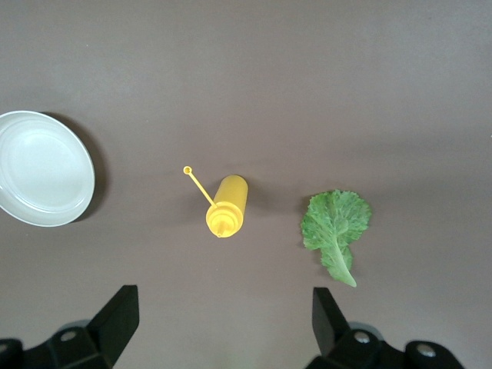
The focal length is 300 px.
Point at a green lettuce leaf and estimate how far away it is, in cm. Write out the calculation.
Pixel: (335, 221)
Edges: (325, 267), (342, 191)
Apparent size = sqrt((342 - 325)^2 + (267 - 191)^2) = 78 px
True size: about 13.6 cm
Distance = focal length * true size / apparent size = 300 * 13.6 / 78 = 52.3 cm
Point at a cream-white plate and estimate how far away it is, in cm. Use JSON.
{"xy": [47, 169], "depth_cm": 51.0}
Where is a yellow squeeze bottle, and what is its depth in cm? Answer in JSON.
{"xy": [224, 217], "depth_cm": 36.1}
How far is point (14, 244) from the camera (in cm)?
56.1
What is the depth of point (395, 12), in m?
0.421
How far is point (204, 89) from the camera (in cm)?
46.3
